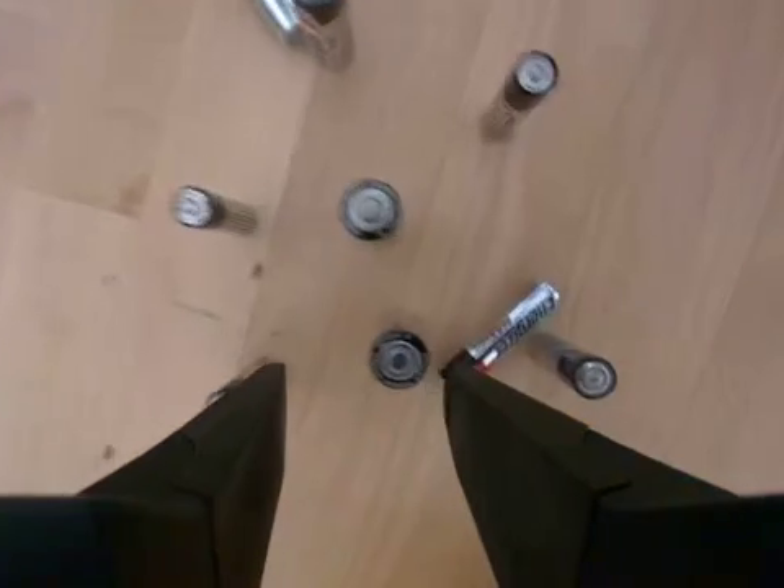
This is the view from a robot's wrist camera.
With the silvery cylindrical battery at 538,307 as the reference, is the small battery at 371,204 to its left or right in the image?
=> left
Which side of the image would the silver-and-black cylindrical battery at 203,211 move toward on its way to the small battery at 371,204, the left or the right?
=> right
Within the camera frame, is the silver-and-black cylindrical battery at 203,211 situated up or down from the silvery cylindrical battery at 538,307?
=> up
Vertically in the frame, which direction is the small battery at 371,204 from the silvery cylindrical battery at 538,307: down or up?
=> up
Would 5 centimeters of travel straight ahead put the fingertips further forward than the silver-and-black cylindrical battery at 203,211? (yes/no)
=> Yes.
